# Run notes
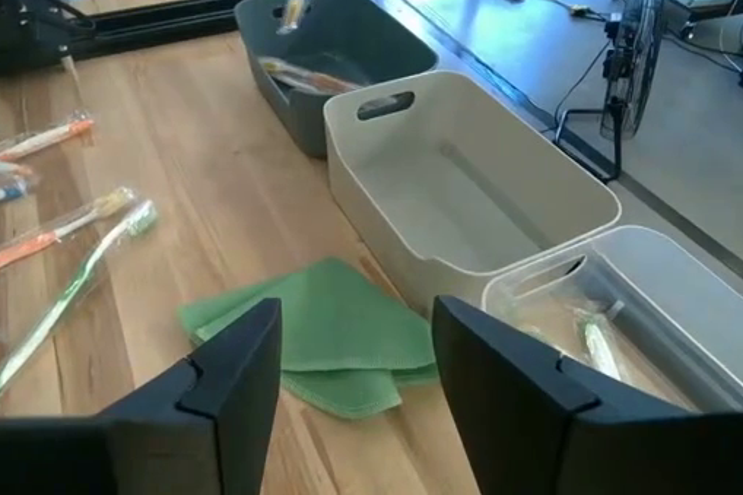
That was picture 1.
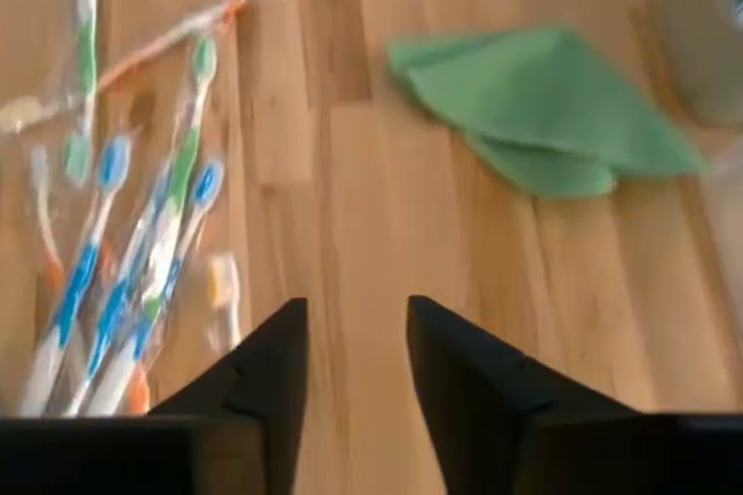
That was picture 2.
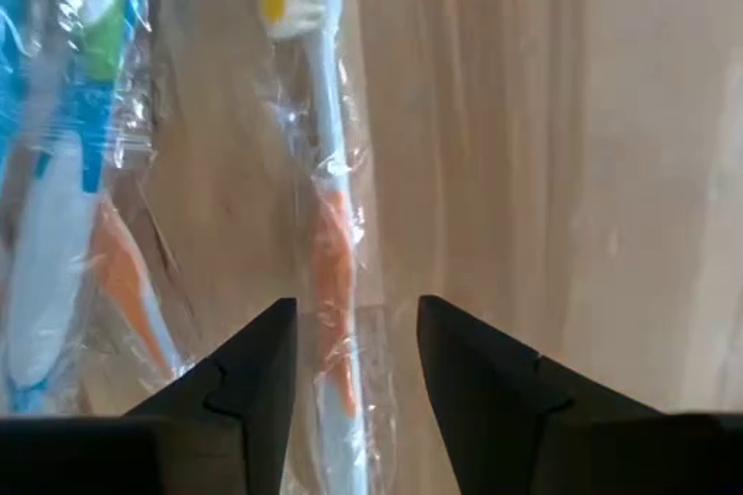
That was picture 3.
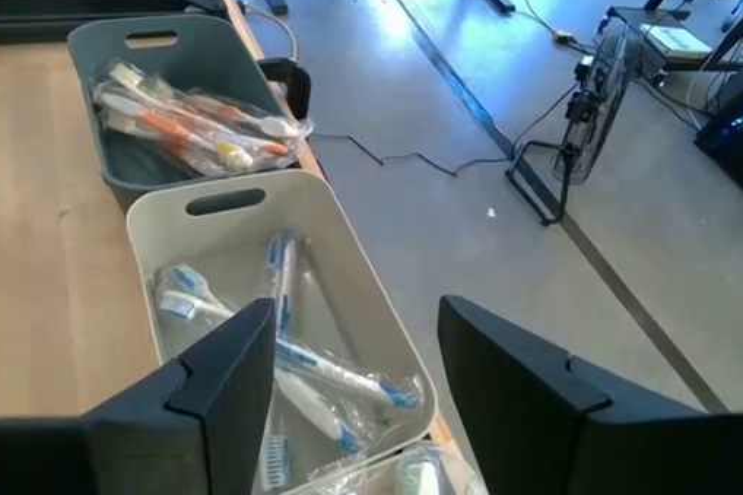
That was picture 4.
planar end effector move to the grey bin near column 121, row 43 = left: 190 mm / up: 67 mm
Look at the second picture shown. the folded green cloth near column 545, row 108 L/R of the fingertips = right
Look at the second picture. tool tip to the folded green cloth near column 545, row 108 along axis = 191 mm
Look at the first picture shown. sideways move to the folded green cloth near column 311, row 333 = left: 17 mm
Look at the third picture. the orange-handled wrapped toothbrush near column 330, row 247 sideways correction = left: 8 mm
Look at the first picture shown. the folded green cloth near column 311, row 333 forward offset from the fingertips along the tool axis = 172 mm
